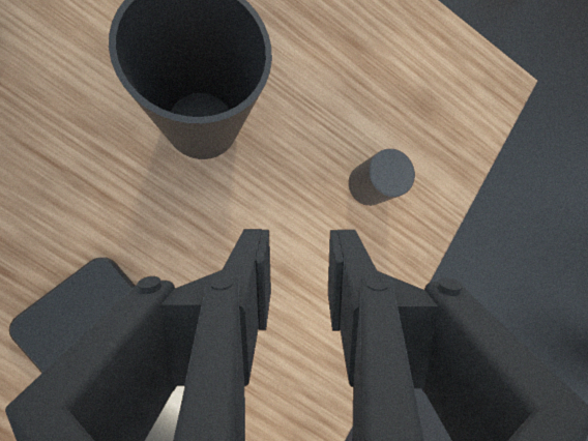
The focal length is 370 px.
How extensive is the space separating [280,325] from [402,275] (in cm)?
10.0

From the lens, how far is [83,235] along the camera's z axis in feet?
0.791

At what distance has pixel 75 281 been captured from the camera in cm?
23.0

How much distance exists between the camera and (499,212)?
1.322 metres

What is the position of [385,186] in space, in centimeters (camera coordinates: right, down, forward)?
(6.0, -2.2, 24.3)

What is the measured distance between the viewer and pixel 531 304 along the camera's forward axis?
1.307 meters

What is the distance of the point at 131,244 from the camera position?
24.6 cm

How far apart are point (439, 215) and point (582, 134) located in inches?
61.70

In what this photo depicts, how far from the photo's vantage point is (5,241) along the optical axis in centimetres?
23.2

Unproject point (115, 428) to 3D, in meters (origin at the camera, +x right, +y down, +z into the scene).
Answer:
(-0.030, 0.035, 0.063)

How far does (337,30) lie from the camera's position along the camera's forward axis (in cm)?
29.5

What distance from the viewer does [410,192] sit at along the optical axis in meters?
0.292

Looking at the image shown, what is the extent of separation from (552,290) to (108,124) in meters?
1.542
